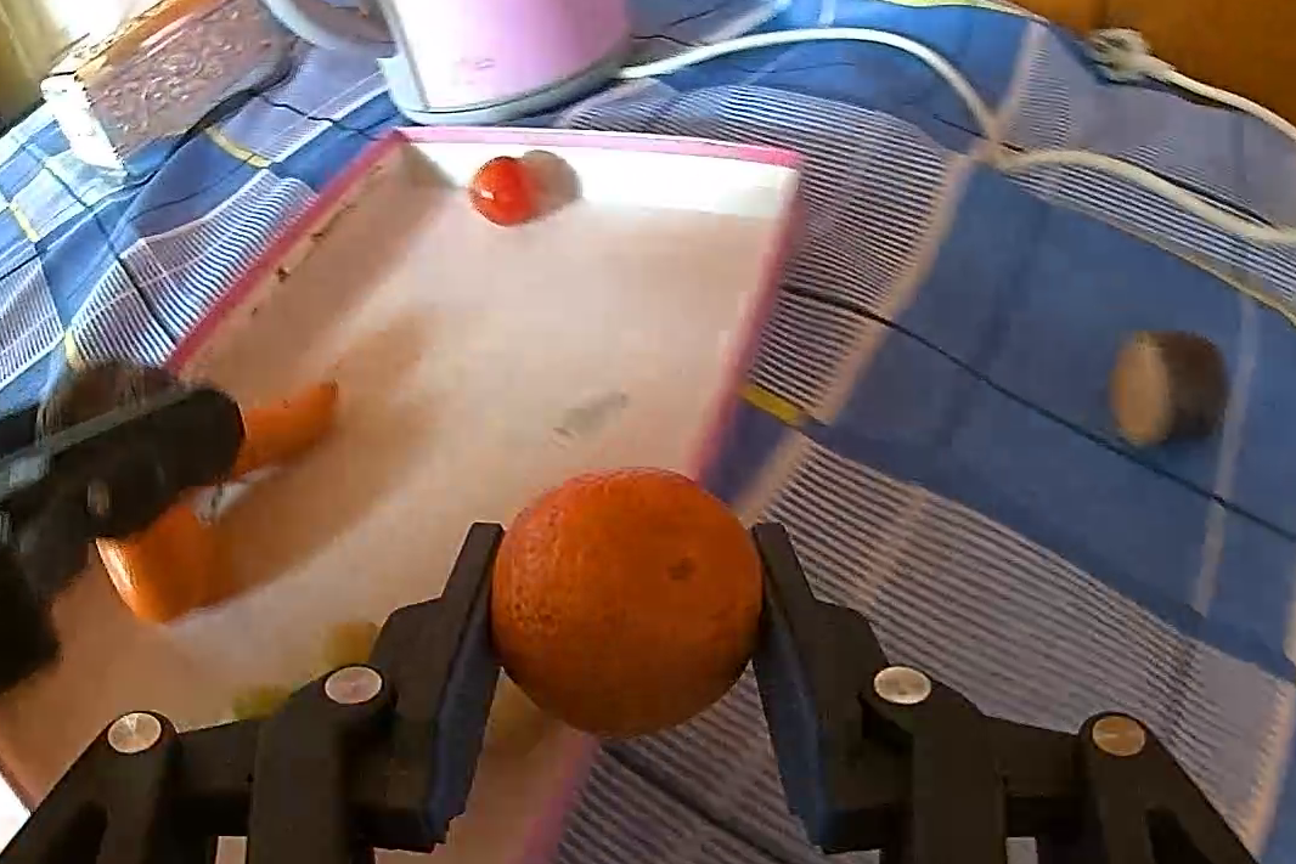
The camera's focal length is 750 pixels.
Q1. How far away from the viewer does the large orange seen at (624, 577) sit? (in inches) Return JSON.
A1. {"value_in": 3.6}

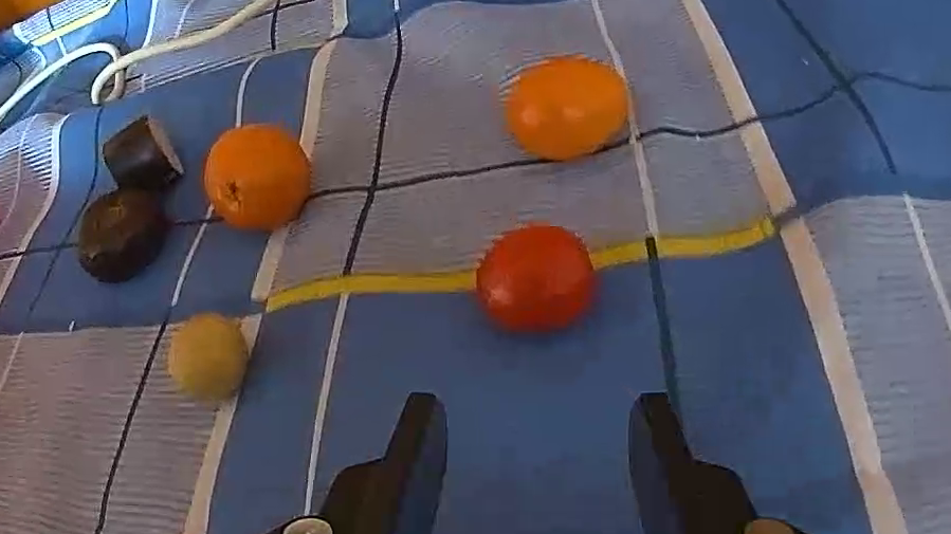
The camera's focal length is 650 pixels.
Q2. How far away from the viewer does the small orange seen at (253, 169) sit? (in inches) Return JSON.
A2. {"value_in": 8.2}

